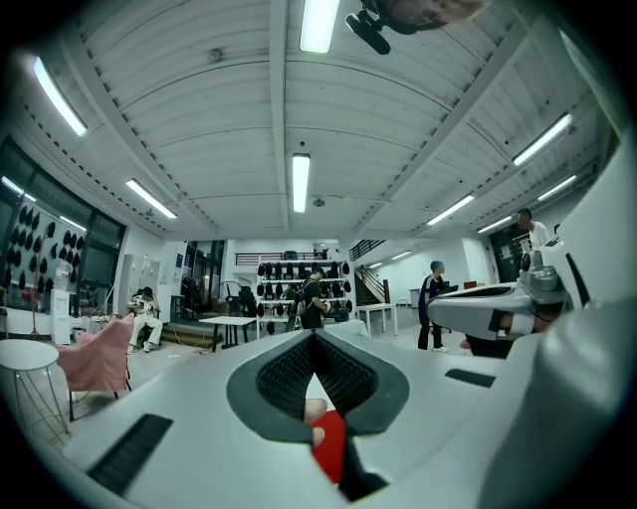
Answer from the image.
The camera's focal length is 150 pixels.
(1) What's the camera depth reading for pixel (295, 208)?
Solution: I'd say 2.44 m.
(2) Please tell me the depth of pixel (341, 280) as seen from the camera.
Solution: 3.22 m from the camera.
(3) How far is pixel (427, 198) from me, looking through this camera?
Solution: 2.68 m or so.
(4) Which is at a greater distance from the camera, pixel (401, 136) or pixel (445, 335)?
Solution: I think pixel (445, 335).
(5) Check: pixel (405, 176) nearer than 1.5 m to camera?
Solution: no
